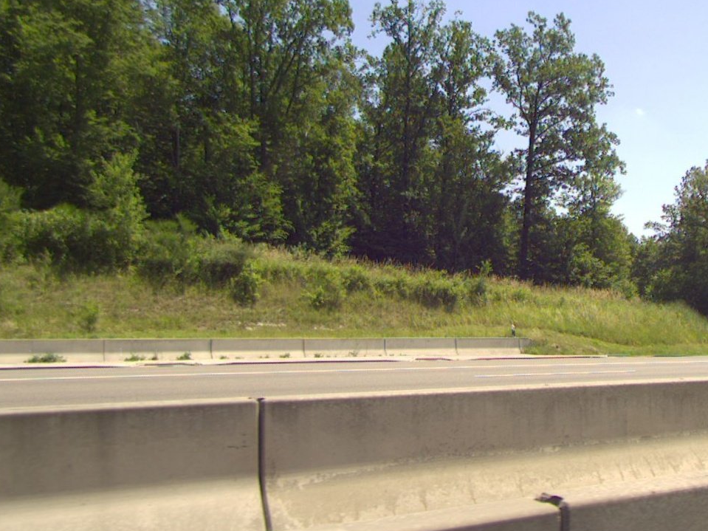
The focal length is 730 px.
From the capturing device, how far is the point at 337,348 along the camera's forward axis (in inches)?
1125

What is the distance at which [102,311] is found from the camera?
93.7 ft

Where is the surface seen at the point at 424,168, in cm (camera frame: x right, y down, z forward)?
(536, -694, 5409)

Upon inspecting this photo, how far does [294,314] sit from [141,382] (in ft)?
53.2

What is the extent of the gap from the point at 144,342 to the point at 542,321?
18.7m

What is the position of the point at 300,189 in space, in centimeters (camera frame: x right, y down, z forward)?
(-328, -463, 4747)

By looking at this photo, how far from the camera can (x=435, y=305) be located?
3532 cm

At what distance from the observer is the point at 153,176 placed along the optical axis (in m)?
46.3

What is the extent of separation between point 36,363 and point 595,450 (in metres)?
20.3

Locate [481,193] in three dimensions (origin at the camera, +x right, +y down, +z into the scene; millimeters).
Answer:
(10633, -5713, 59664)

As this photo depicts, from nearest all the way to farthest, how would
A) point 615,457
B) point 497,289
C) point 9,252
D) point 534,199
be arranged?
point 615,457 < point 9,252 < point 497,289 < point 534,199

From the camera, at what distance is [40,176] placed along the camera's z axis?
43015mm

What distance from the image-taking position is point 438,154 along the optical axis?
172 feet

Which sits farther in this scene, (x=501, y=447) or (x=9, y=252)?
(x=9, y=252)

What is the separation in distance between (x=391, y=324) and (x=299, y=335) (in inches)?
164

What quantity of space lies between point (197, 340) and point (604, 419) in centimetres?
2212

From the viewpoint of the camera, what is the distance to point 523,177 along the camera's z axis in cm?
5417

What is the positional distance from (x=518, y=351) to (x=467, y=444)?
25681 millimetres

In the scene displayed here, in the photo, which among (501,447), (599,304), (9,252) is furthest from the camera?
(599,304)

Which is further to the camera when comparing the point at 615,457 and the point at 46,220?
the point at 46,220

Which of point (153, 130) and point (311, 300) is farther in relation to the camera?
point (153, 130)

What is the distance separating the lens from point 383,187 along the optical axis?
176 ft

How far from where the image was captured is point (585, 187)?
59027 mm
